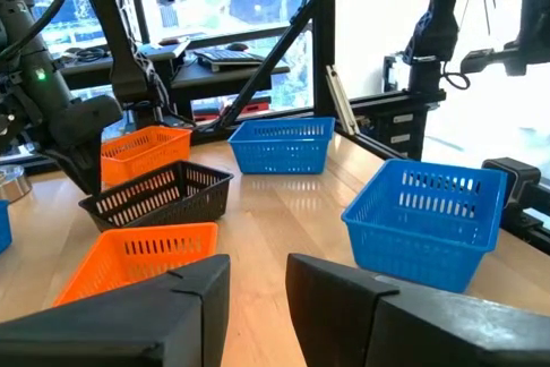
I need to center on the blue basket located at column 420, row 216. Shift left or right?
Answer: right
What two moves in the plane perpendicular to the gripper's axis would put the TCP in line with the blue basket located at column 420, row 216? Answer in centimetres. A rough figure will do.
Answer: right 21; down 10
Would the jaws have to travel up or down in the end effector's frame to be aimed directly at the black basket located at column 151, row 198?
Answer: down
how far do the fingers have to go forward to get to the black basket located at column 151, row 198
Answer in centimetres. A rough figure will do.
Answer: 38
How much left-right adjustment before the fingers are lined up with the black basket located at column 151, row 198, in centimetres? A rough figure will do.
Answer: left 11
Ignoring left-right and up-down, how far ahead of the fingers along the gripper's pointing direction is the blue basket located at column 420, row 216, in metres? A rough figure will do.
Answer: 0.29
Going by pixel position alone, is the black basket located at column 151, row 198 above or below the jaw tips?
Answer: above
